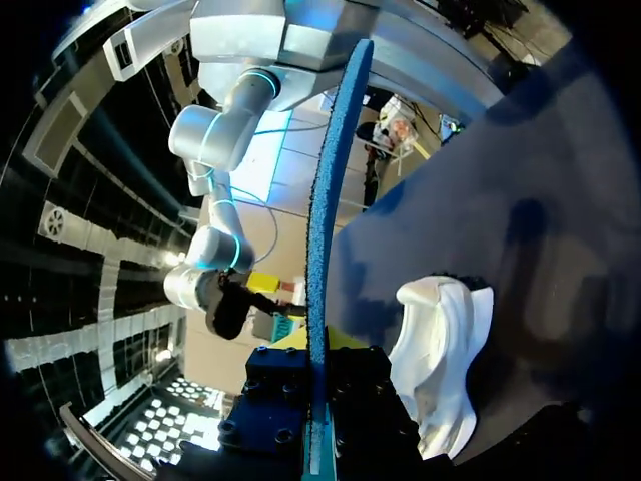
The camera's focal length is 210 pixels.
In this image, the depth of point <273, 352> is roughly 8 centimeters.
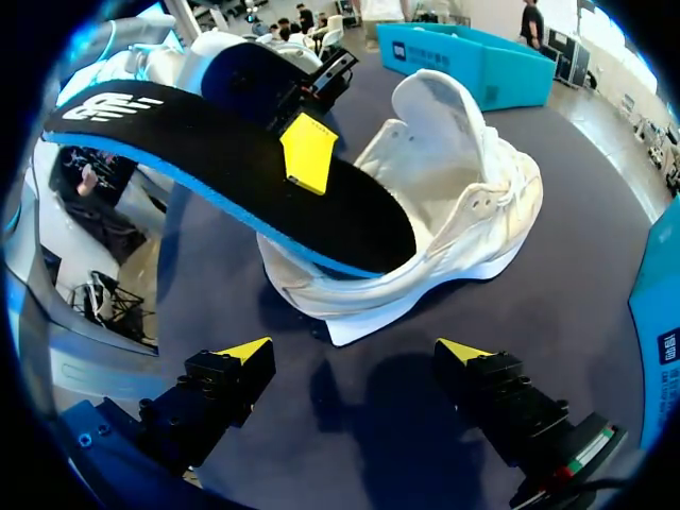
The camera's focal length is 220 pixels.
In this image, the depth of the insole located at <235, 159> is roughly 7 centimeters.
